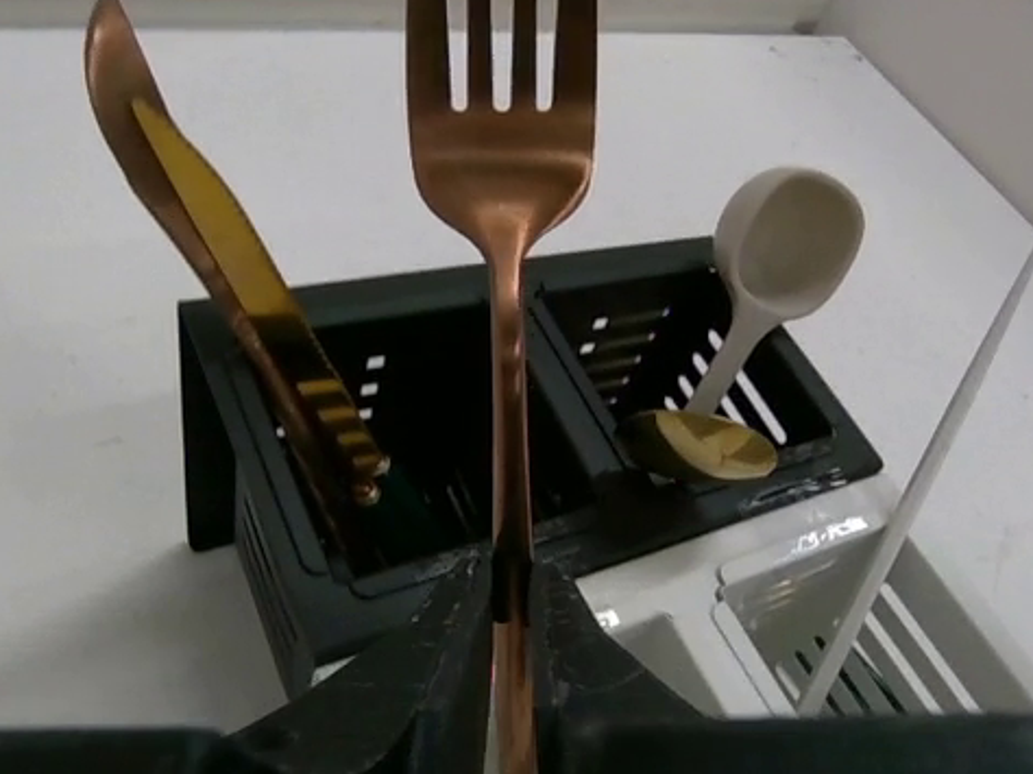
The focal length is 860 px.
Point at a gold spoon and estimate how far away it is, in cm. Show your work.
Location: (705, 445)
Edges: (629, 440), (777, 455)
Span in pixels = √((777 − 629)² + (455 − 440)²) = 149 px
True span ≈ 3.7 cm
Distance = focal length × true span / span in pixels = 860 × 3.7 / 149 = 21.4 cm
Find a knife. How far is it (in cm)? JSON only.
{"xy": [221, 234], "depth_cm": 19.5}
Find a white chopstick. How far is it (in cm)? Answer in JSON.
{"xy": [922, 476], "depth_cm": 25.4}
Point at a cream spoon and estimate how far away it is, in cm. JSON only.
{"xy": [787, 245], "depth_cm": 27.1}
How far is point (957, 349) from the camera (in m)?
0.550
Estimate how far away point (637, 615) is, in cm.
20.9
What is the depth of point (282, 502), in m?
0.196
